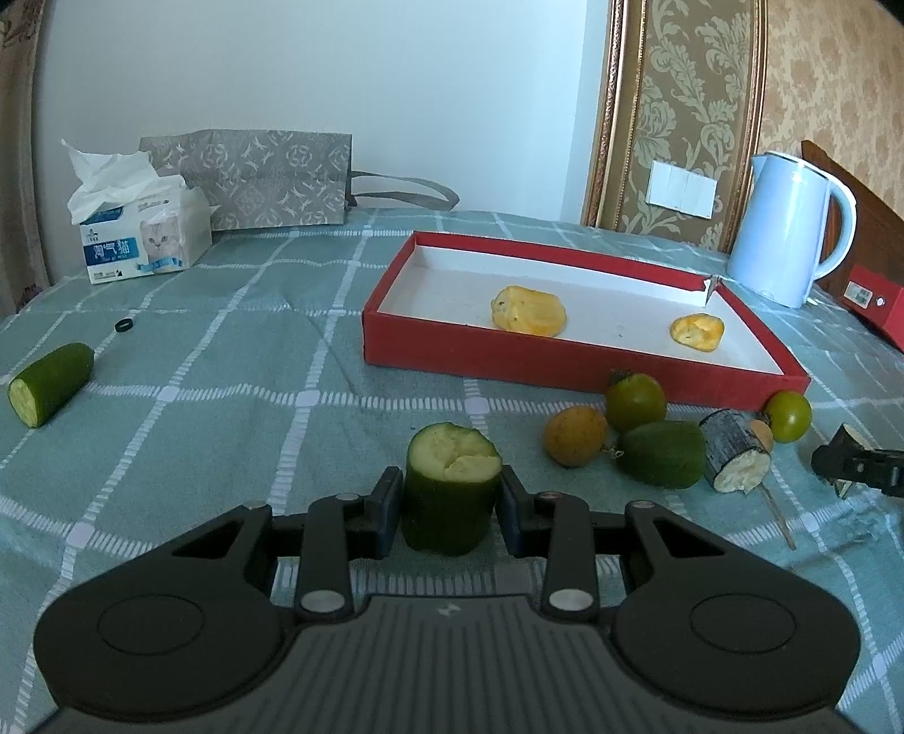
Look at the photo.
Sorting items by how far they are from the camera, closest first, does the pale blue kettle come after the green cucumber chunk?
yes
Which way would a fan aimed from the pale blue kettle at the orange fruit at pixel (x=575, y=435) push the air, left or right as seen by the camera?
left
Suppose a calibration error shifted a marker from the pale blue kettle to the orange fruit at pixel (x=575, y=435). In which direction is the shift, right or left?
left
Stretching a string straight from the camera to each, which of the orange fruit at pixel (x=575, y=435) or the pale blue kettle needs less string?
the orange fruit
